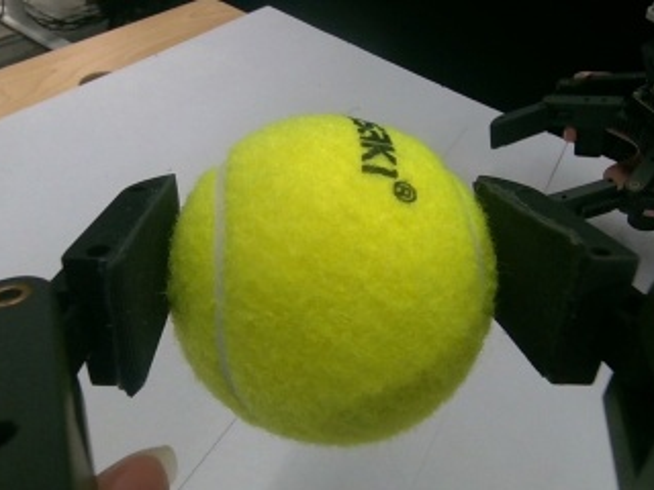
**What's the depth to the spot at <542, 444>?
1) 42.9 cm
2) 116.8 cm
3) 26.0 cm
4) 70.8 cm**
3) 26.0 cm

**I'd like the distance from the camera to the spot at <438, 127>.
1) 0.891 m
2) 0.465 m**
2) 0.465 m

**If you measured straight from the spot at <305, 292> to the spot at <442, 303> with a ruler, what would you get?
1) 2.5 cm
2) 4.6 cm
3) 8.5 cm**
1) 2.5 cm

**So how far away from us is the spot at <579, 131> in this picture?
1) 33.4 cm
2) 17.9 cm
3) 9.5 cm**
1) 33.4 cm

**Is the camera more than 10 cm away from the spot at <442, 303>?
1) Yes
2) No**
2) No

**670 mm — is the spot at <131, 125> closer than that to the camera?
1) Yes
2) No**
1) Yes

